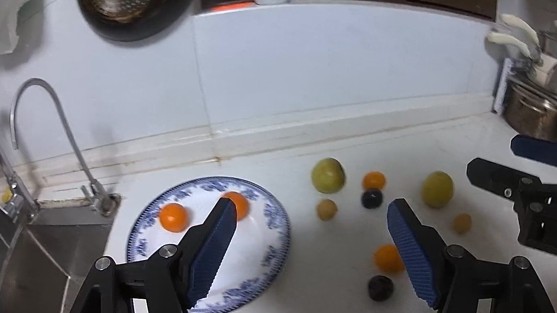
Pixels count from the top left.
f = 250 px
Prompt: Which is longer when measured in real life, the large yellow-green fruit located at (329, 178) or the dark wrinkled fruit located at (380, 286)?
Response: The large yellow-green fruit.

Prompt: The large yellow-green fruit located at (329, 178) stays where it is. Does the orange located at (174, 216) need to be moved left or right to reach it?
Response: Right.

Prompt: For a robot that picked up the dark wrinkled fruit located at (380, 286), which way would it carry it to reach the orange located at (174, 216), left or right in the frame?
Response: Left.

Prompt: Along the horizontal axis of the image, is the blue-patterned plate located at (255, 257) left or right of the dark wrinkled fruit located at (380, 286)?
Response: Left.

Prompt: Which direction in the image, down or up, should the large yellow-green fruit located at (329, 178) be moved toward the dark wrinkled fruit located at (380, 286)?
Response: Down.

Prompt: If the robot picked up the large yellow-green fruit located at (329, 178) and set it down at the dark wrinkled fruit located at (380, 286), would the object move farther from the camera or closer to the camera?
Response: Closer.

